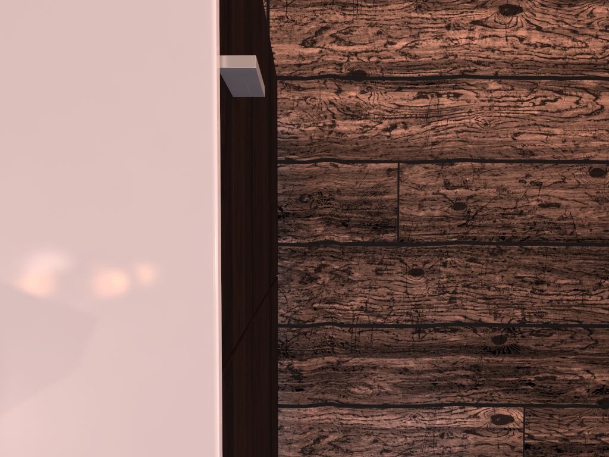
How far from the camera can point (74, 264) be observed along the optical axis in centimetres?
30

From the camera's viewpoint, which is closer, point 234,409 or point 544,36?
point 234,409

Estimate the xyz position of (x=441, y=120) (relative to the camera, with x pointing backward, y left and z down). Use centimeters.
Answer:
(-123, -32, -30)

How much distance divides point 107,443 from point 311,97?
41.0 inches

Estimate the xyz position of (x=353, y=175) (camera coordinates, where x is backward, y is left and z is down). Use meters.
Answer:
(-1.23, -0.11, -0.17)

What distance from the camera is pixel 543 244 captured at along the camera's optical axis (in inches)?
48.5

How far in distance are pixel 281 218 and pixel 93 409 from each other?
0.94m

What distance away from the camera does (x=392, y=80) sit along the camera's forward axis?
1.23 metres

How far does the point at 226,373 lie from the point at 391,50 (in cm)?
106

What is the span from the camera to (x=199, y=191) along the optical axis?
0.29 metres

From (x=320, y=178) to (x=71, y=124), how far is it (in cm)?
95

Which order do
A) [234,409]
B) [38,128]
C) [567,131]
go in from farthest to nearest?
[567,131] > [234,409] > [38,128]

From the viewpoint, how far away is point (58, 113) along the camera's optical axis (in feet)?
0.96

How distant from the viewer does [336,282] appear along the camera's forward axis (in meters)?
1.24

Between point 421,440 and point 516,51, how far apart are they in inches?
37.2

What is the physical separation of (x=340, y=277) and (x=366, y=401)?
31 cm

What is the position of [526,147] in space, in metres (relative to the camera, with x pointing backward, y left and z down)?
(-1.23, -0.51, -0.24)

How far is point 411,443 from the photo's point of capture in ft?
4.17

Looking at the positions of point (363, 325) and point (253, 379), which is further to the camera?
point (363, 325)

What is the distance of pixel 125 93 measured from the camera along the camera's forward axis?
29 cm

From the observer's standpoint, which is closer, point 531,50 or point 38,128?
point 38,128

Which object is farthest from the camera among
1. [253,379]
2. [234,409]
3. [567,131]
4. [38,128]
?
[567,131]

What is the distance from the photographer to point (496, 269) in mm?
1234
